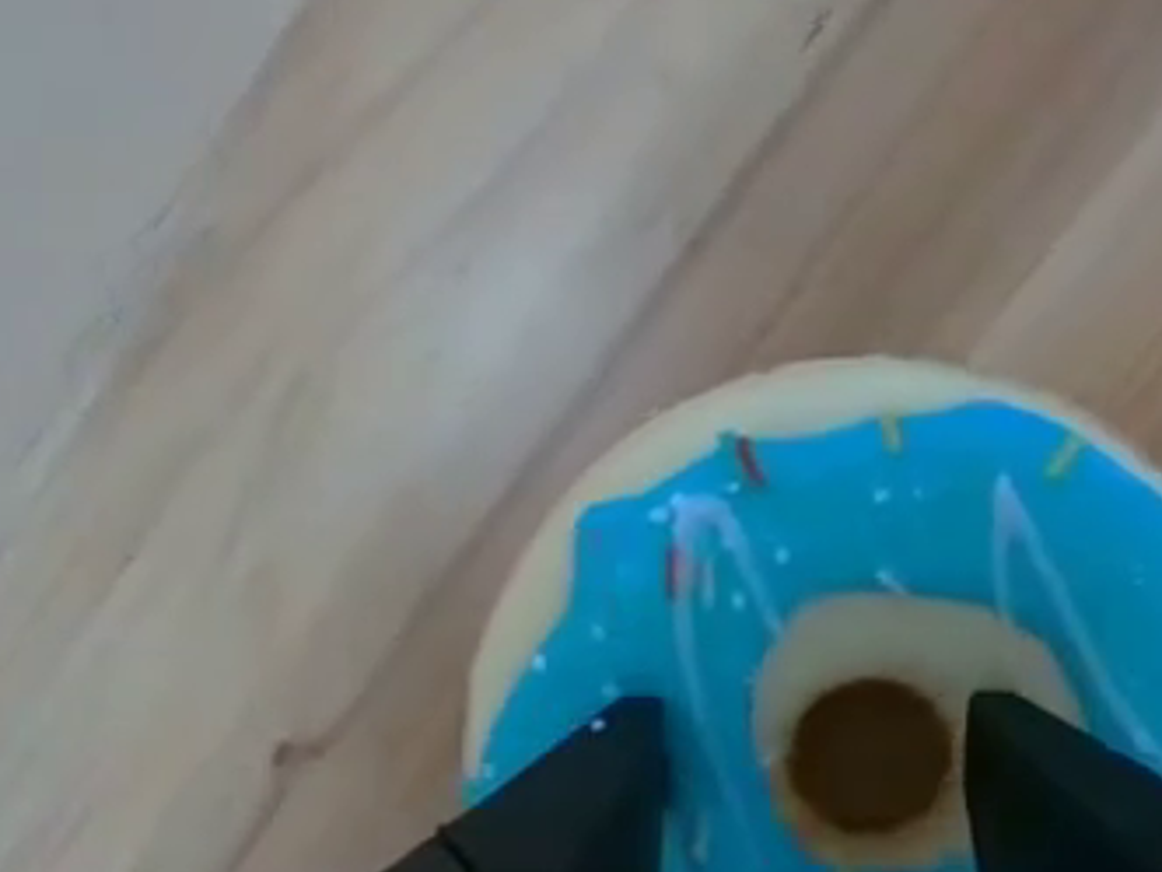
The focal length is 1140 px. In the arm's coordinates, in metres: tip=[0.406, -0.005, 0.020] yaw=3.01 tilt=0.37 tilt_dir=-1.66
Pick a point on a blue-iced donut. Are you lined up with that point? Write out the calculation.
Blue-iced donut: pixel (897, 586)
Where the gripper would land: (827, 753)
Gap right in the picture ≈ 0.006 m
Gap up in the picture ≈ 0.016 m
Picture right, in the arm's axes = (cos(yaw), sin(yaw)) = (cos(3.01), sin(3.01)) = (-0.991, 0.131)
Picture up, in the arm's axes = (-sin(yaw), cos(yaw)) = (-0.131, -0.991)
Move = gap right × picture right + gap up × picture up = 0.006 × (-0.991, 0.131) + 0.016 × (-0.131, -0.991) = (-0.008, -0.015) m
Goal = tip + move = (0.406, -0.005) + (-0.008, -0.015) = (0.398, -0.020) m
Distance to move = √((-0.008)² + (-0.015)²) = 0.017 m
Lined up (within 0.02 m)? 0.017 < 0.02, so yes
